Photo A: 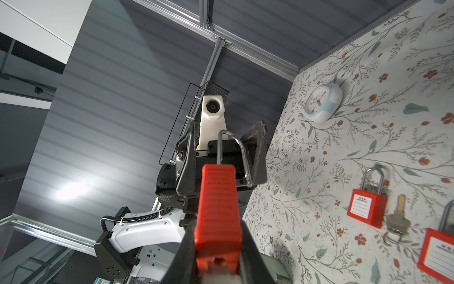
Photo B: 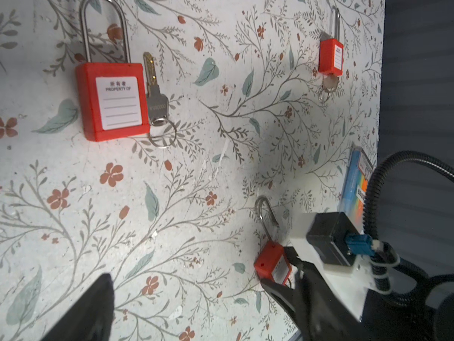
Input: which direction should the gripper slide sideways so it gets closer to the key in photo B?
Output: Left
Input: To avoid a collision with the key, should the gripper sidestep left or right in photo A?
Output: Left
